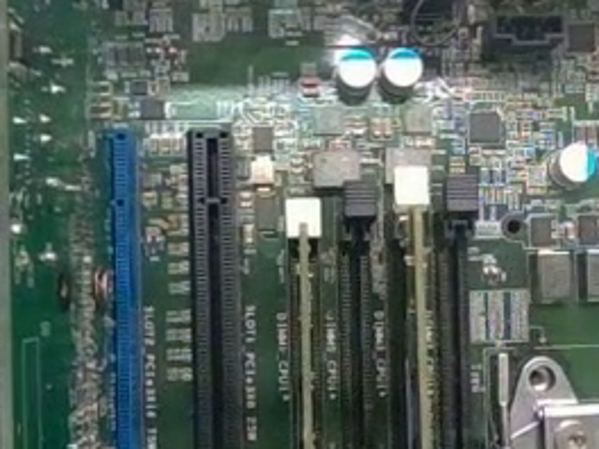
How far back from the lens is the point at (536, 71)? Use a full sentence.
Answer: The picture puts the point at (536, 71) at a depth of 192 mm.
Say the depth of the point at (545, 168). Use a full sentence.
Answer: The point at (545, 168) appears at a camera distance of 190 mm.
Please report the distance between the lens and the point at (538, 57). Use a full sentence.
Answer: The point at (538, 57) appears at a camera distance of 191 mm.
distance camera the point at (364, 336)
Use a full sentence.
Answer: Along the camera's viewing axis, the point at (364, 336) is 186 mm out.
